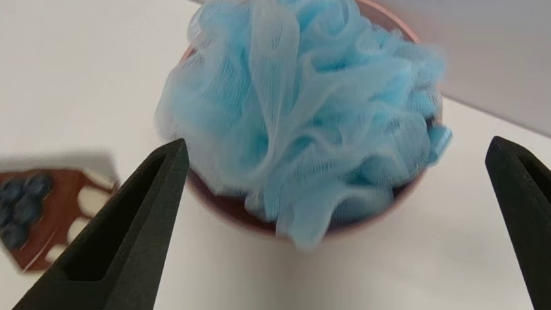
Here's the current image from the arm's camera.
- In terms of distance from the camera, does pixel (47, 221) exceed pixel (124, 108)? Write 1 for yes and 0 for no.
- 0
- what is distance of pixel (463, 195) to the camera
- 28.1 centimeters
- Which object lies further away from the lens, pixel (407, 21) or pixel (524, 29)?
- Pixel (407, 21)
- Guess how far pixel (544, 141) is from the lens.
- 28.7 centimeters
